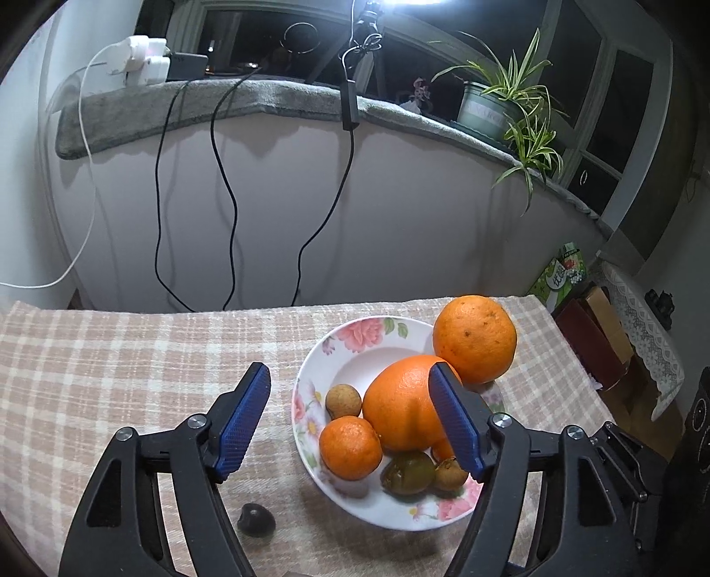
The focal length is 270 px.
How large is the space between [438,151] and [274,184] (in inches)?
9.91

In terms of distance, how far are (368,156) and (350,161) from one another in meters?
0.040

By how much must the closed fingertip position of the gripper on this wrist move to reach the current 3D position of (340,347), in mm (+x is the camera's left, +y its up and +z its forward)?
(7, -6, 81)

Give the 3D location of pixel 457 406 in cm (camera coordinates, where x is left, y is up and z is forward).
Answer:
(-3.8, -3.9, 8.5)

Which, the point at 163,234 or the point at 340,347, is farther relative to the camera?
the point at 163,234

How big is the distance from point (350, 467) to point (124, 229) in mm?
426

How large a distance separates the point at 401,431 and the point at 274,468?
0.091m

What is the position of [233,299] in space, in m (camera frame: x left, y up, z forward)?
(0.211, -0.008, 0.464)

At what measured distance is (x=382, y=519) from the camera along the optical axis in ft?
0.387

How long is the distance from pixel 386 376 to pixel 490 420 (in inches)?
3.87

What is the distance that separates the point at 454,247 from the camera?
1.735 feet

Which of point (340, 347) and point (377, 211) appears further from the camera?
point (377, 211)

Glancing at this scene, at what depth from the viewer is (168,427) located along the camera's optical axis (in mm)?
147

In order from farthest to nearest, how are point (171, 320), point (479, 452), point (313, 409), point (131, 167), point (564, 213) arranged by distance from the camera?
1. point (564, 213)
2. point (131, 167)
3. point (171, 320)
4. point (313, 409)
5. point (479, 452)

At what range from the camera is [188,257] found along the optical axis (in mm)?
375

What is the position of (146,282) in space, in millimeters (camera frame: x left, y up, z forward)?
(348, 23, 371)

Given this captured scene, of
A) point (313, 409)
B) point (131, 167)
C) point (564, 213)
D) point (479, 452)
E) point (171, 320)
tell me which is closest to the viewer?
point (479, 452)

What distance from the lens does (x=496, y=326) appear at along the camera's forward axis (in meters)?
0.181

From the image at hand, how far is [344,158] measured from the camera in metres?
0.342

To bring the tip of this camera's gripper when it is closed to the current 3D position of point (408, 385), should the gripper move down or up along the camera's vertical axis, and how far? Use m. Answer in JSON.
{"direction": "down", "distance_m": 0.020}

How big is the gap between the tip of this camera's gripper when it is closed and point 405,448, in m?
0.073

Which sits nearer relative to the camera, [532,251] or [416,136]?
[416,136]

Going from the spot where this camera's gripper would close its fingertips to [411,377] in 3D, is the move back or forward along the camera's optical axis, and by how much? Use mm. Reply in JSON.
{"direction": "forward", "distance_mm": 31}

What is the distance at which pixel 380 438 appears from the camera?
0.495 feet

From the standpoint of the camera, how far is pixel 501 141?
1.328 feet

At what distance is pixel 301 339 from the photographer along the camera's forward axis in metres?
0.240

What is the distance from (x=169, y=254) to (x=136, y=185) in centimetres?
12.7
